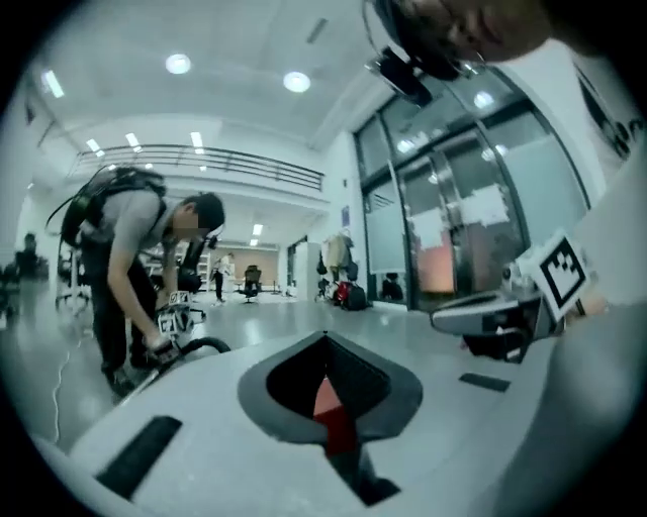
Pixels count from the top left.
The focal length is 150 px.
farther one between pixel (x=326, y=148) and pixel (x=214, y=314) = pixel (x=326, y=148)
pixel (x=400, y=221) depth from viewpoint (m) = 2.54
pixel (x=232, y=337) camera distance (m) = 1.20
pixel (x=305, y=324) z distance from camera (m) = 1.80
